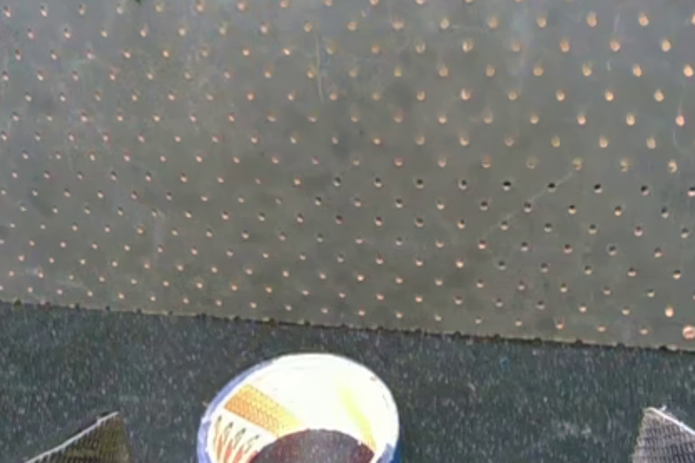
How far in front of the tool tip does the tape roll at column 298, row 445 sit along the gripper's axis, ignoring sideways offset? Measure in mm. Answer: around 132 mm
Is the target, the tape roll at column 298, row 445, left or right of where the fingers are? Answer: left
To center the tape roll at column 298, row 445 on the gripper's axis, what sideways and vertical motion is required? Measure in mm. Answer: left 48 mm, then down 154 mm
